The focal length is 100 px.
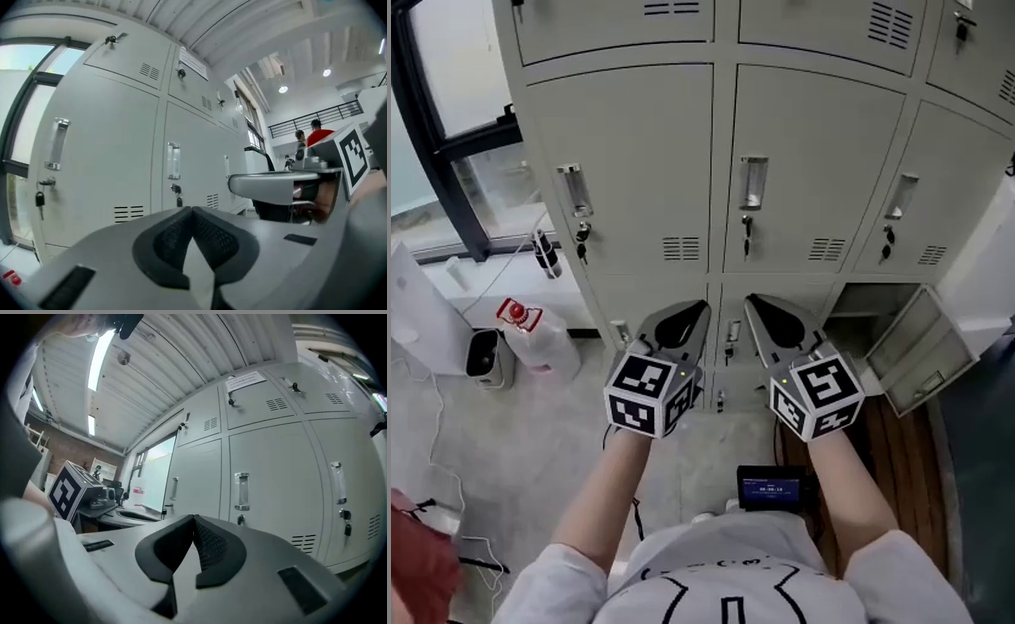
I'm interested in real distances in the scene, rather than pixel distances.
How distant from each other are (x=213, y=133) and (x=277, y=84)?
19.876 ft

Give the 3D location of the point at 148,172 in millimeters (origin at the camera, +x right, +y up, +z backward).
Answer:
(-111, -43, -242)

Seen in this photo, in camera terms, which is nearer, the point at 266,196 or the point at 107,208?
the point at 266,196

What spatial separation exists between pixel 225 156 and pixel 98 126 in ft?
1.576

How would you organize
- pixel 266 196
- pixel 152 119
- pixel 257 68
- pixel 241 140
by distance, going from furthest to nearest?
pixel 257 68, pixel 241 140, pixel 152 119, pixel 266 196

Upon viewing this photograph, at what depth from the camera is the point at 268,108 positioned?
4.903 meters

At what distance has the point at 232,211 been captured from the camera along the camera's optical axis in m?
0.449

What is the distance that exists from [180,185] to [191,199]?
0.206ft

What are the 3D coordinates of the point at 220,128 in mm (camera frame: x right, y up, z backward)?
(133, 131, -501)

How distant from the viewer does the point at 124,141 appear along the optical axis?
21.5cm

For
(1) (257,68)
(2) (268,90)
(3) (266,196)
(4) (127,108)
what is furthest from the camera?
(2) (268,90)

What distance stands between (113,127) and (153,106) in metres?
0.131

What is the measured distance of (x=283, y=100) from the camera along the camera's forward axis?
4299 mm

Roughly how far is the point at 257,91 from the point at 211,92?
5.227 meters

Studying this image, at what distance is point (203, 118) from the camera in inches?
16.81

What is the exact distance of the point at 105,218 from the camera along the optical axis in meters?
0.158

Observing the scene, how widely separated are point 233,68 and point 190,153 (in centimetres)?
167.2

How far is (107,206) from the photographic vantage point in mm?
167

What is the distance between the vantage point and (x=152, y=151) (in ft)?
0.848

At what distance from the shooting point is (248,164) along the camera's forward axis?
641 millimetres

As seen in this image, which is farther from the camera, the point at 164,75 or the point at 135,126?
the point at 164,75

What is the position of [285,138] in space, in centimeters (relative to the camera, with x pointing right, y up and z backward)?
(501.1, 83.1, -456.4)

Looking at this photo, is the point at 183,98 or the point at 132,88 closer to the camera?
the point at 132,88
